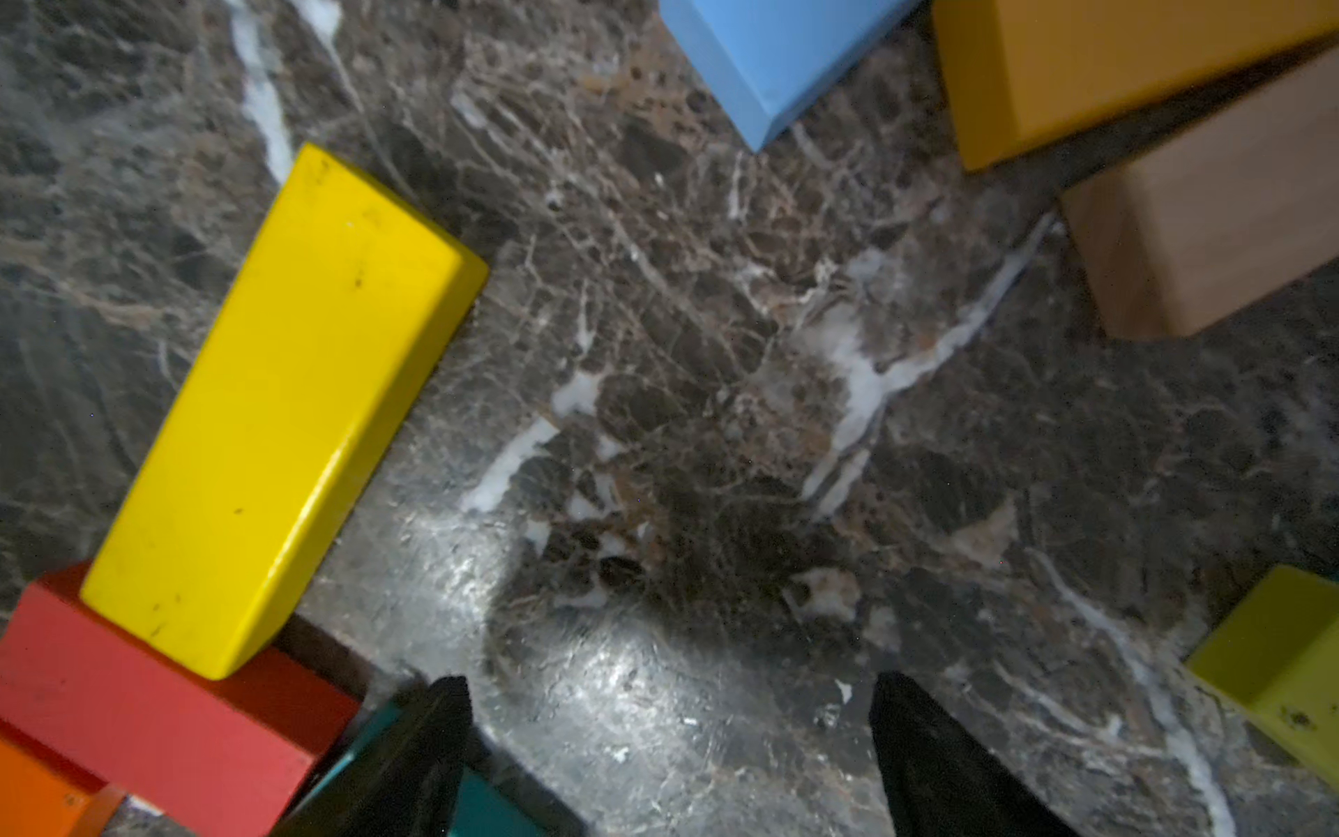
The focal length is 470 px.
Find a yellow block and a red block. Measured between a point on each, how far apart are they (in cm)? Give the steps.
Yellow block: at (356, 289), depth ≈ 7.8 cm
Red block: at (211, 748), depth ≈ 9.1 cm
Gap in the image plane ≈ 8.8 cm
Depth gap = 9.1 − 7.8 = 1.3 cm
Straight-line distance = √(gap in the image plane² + depth gap²) = √(8.8² + 1.3²) = 8.9 cm
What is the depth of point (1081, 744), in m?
0.108
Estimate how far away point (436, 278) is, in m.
0.078
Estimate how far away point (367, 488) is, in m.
0.099
